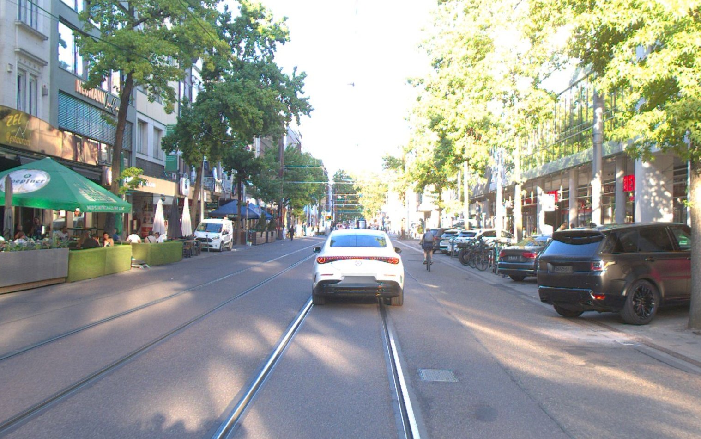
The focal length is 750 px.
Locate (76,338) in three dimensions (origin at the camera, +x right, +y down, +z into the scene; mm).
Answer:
(-3799, 1569, 10456)

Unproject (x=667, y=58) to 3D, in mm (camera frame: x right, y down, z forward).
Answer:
(4884, -2351, 11359)

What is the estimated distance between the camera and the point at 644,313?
43.0ft

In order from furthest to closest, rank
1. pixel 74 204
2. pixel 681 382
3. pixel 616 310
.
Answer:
pixel 74 204
pixel 616 310
pixel 681 382

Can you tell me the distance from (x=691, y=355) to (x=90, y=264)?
17.6 meters

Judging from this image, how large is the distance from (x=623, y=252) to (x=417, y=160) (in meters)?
42.9

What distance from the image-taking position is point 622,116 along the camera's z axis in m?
13.6

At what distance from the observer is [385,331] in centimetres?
1125

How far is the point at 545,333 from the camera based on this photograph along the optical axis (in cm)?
1148

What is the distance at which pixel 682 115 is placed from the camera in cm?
1205

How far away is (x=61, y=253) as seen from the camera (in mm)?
20255

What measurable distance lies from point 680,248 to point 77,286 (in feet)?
48.9

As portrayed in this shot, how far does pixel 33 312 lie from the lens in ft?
44.5

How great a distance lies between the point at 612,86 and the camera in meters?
13.0

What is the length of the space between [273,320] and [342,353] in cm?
345

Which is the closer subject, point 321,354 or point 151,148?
point 321,354

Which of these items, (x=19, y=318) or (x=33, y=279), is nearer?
(x=19, y=318)

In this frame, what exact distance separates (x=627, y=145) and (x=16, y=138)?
64.7 feet

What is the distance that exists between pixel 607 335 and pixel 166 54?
1870 cm

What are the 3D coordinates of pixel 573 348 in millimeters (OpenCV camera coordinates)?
(3075, 1685, 10169)

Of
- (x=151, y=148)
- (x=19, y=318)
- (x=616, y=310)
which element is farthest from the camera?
(x=151, y=148)

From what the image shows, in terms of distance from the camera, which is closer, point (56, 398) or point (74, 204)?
point (56, 398)

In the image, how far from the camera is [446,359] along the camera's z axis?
29.3 feet
